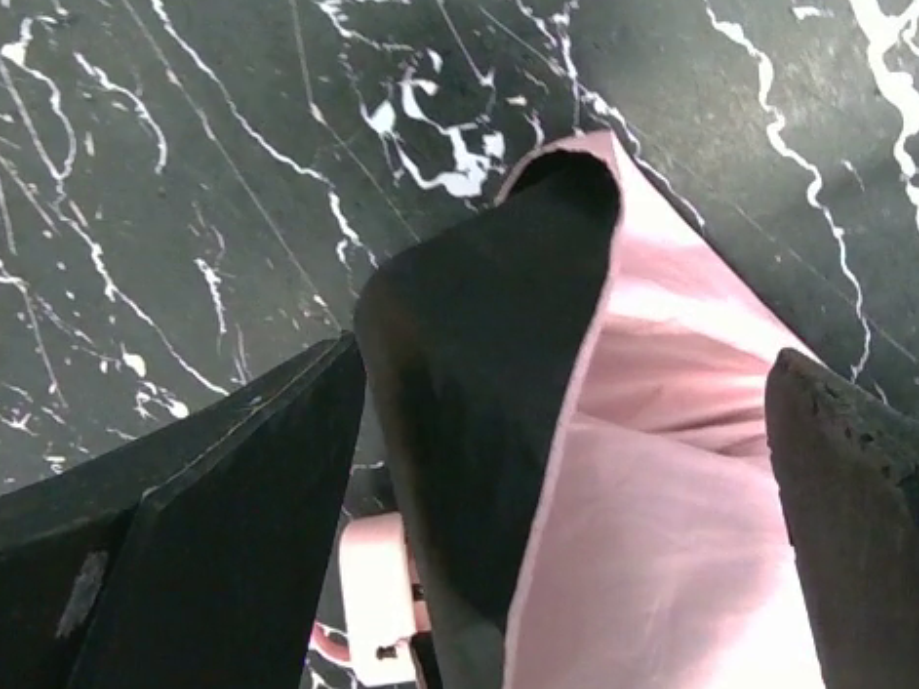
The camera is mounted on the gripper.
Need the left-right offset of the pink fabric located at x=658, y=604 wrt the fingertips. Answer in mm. For the pink fabric located at x=658, y=604: 33 mm right.
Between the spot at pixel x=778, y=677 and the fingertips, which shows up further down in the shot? In the shot, the spot at pixel x=778, y=677 appears further down.
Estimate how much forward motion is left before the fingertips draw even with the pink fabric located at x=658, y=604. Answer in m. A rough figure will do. Still 0.01 m.
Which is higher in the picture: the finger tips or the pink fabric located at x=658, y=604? In the picture, the finger tips appear higher than the pink fabric located at x=658, y=604.
